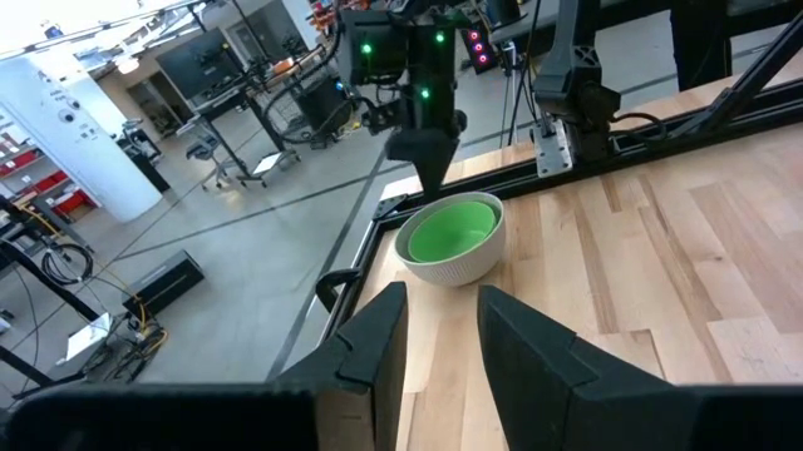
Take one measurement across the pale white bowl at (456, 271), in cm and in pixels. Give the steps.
Physical size ≈ 14.0 cm
Edge pixels: (400, 257), (504, 225)
Size in pixels = √((504 − 400)² + (257 − 225)²) = 109 px
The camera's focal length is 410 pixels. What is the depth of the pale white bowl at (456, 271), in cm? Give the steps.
Distance from the camera = focal length × physical size / size in pixels = 410 × 14.0 / 109 = 52.7 cm
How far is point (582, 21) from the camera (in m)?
0.510
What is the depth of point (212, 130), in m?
4.512
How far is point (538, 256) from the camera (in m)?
0.511
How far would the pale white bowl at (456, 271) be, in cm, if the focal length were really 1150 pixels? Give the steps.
Distance from the camera = focal length × physical size / size in pixels = 1150 × 14.0 / 109 = 147.7 cm
